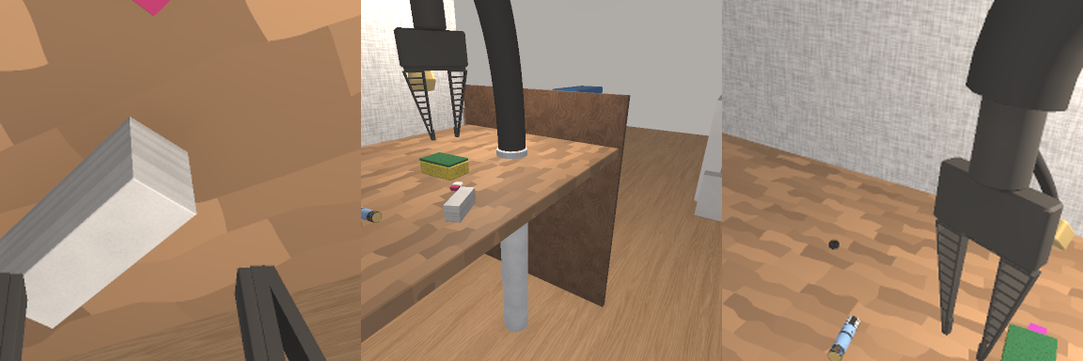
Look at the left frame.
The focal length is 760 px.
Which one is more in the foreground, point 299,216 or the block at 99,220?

the block at 99,220

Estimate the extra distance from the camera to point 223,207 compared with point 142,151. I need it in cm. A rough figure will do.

4 centimeters

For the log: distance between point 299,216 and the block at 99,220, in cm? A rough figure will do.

9 centimeters

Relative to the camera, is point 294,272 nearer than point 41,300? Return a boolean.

false

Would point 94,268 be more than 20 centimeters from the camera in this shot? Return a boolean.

true

